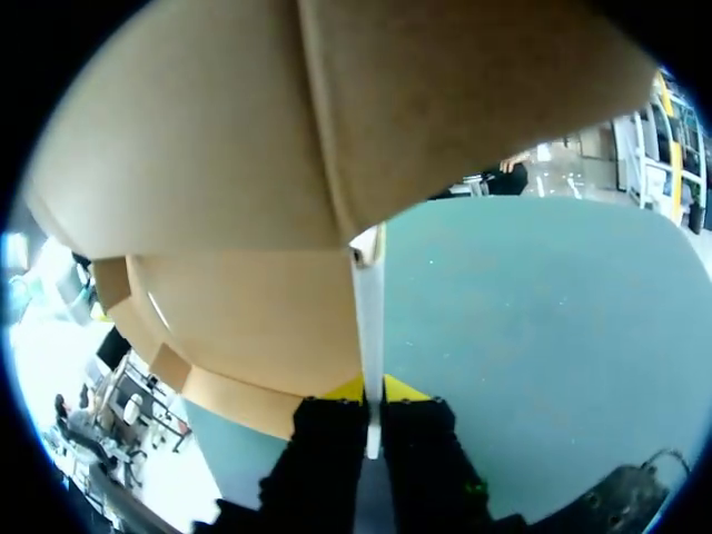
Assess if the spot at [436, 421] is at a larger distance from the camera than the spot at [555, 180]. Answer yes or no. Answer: No
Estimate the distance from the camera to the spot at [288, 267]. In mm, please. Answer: 97
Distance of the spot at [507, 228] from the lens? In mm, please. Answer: 330
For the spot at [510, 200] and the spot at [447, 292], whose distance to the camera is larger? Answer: spot at [510, 200]
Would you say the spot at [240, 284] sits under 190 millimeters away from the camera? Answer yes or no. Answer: Yes
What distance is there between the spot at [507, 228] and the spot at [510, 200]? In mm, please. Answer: 132
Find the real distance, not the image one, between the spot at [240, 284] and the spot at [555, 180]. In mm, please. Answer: 3500
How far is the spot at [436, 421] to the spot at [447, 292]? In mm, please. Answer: 223
